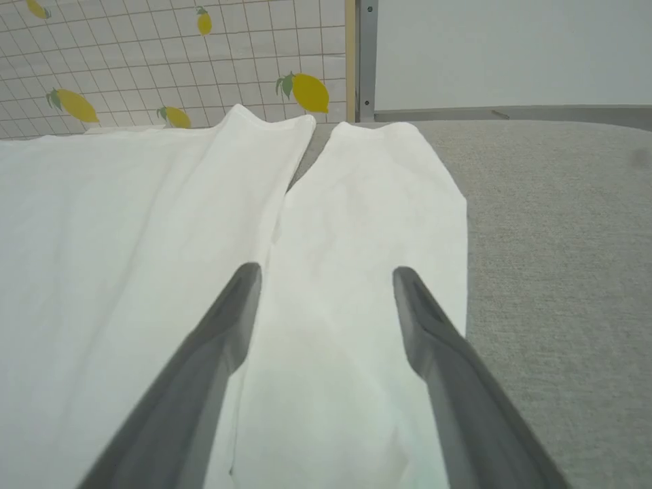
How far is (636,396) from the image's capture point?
118mm

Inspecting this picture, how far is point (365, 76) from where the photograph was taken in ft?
2.778

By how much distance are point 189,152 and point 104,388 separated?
0.625ft

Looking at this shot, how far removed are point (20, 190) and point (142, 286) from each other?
0.165 m

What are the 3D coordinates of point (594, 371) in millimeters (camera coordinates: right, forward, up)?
(100, 126, -47)

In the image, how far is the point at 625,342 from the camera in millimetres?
134

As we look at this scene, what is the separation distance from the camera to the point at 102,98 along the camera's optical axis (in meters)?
0.775

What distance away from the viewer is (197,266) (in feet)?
0.551

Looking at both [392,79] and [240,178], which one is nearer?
[240,178]

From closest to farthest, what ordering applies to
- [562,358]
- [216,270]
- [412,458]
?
[412,458] → [562,358] → [216,270]

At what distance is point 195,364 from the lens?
0.070m

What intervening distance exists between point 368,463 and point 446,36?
935 mm

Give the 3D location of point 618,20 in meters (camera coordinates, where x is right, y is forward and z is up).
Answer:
(0.669, 0.751, 0.514)

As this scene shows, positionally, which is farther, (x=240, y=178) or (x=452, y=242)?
(x=240, y=178)

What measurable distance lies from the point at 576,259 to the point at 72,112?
3.446 feet

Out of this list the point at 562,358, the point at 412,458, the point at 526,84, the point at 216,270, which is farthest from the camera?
the point at 526,84

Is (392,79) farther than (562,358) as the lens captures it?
Yes

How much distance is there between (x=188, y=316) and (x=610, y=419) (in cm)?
16.4

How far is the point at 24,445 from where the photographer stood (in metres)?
0.112

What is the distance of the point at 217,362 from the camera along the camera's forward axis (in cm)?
7.3

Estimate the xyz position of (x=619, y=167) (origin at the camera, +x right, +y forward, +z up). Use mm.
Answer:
(200, 230, 53)

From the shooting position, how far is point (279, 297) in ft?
0.502

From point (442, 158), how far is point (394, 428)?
18.7 cm
